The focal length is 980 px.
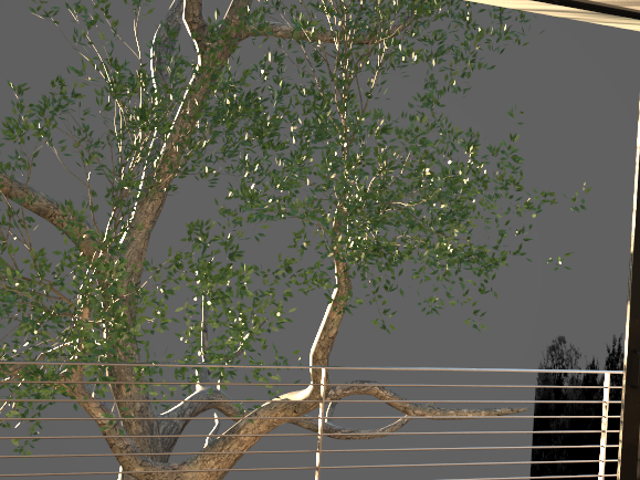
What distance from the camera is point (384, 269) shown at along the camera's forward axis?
712 centimetres

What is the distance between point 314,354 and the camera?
10297 mm

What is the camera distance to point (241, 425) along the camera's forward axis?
37.6 feet

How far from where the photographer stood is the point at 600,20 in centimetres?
477

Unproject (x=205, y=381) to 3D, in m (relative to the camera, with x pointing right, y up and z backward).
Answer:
(-1.64, -2.04, -14.41)

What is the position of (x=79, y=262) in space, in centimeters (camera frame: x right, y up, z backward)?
(-168, -16, -715)

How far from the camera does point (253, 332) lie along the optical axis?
26.8 feet

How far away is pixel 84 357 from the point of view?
7262mm

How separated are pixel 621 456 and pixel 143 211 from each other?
9347 millimetres

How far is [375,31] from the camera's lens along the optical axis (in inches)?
322

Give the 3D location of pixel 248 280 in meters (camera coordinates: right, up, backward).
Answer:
(-0.55, -0.31, -7.69)

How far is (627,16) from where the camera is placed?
4240 mm

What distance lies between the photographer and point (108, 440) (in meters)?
10.8
